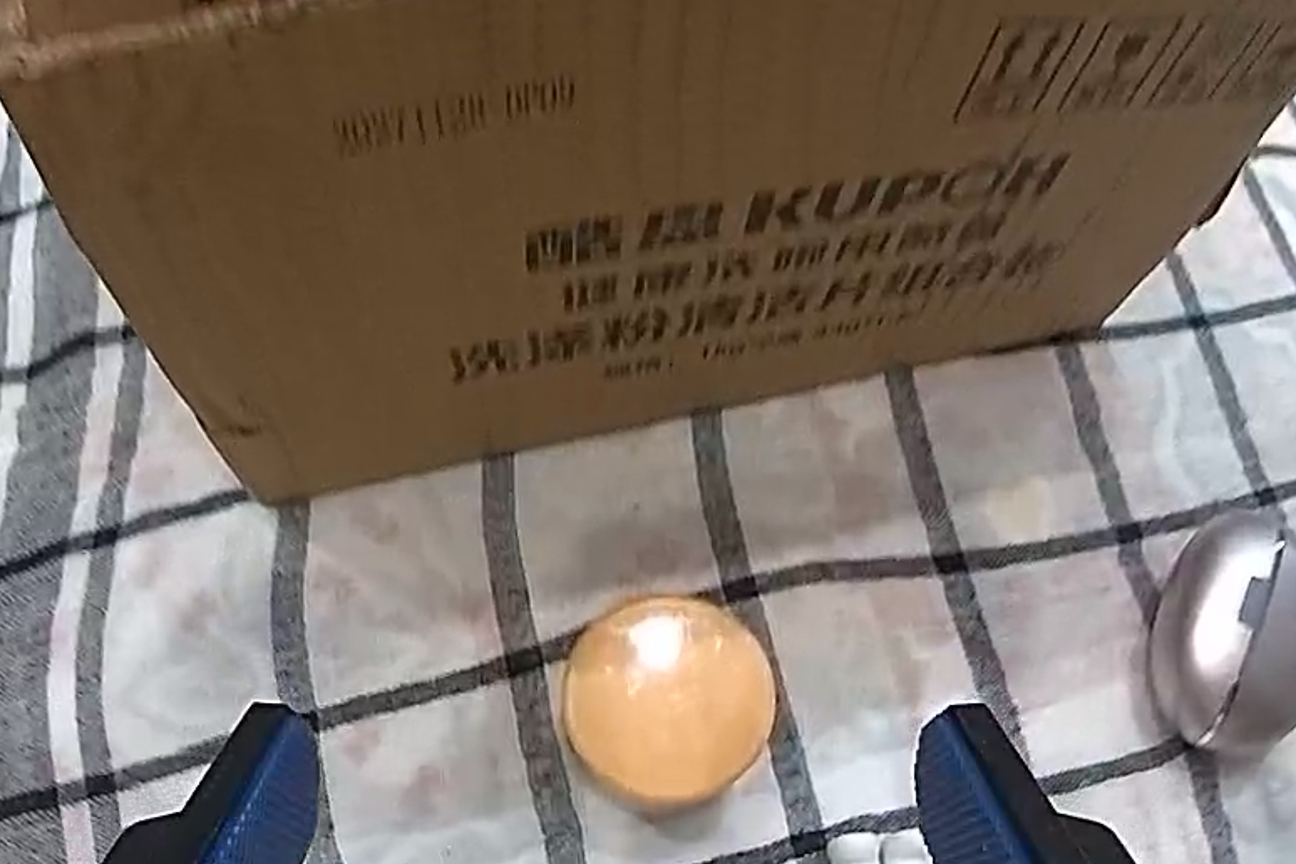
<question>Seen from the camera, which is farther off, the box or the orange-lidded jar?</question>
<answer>orange-lidded jar</answer>
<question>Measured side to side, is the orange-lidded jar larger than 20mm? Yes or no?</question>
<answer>yes</answer>
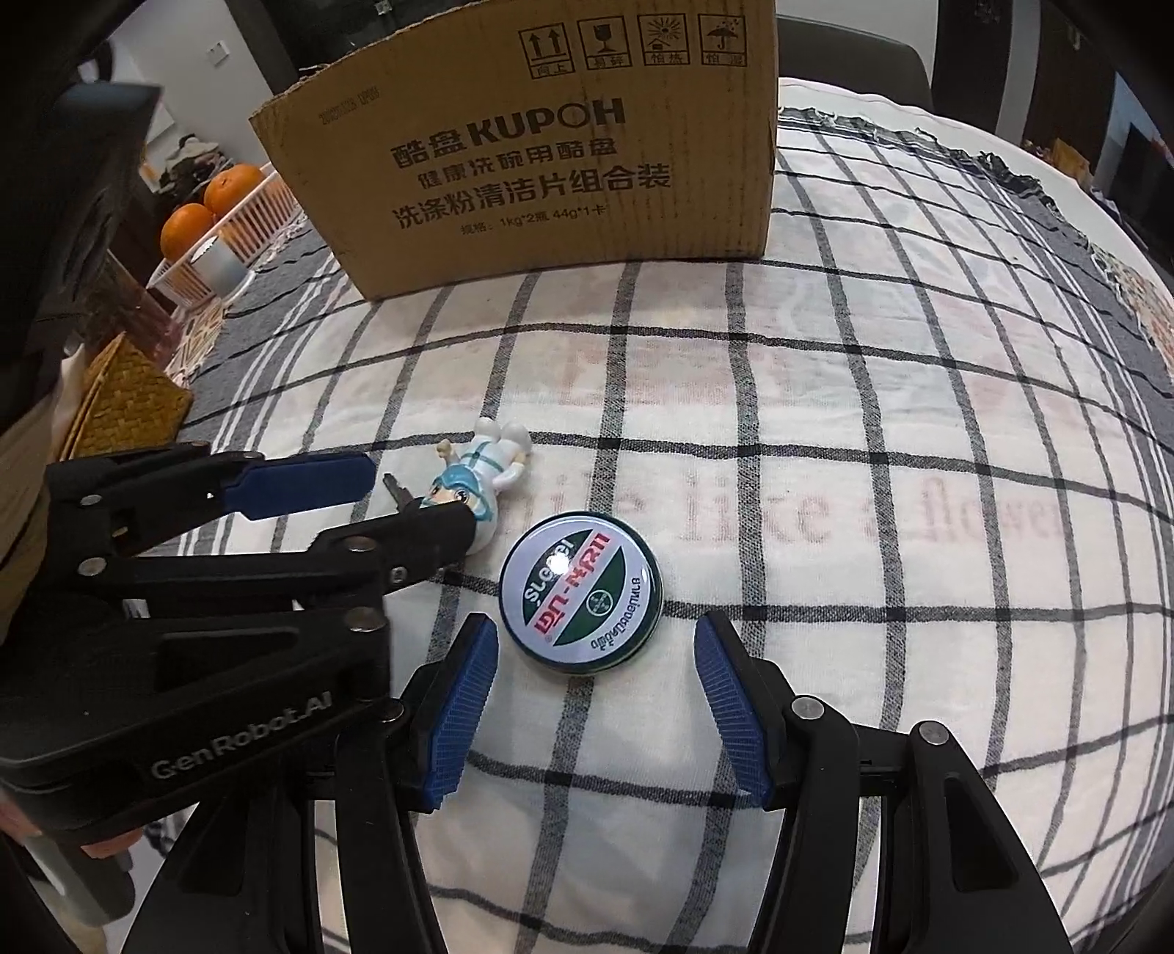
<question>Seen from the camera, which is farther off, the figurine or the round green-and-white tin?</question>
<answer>figurine</answer>
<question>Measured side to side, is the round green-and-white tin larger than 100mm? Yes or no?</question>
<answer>no</answer>
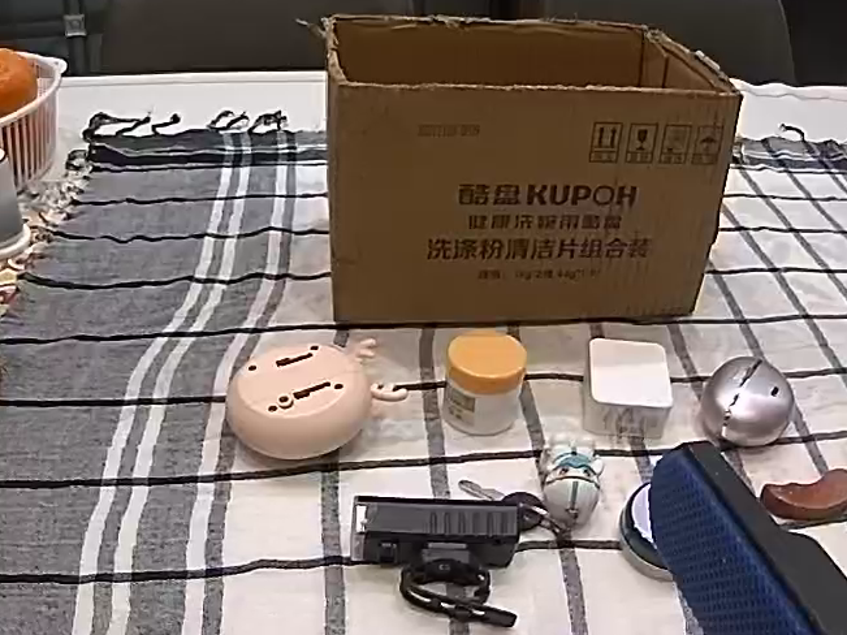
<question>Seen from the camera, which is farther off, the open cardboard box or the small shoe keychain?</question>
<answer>open cardboard box</answer>
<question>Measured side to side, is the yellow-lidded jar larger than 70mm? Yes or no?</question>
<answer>no</answer>
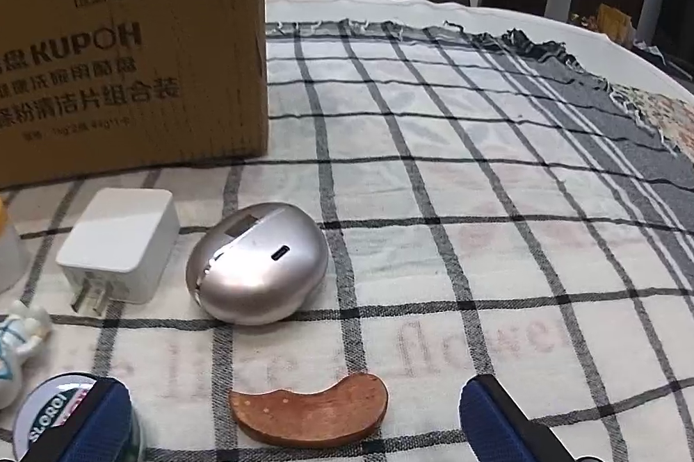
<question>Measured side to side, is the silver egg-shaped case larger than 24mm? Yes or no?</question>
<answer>yes</answer>
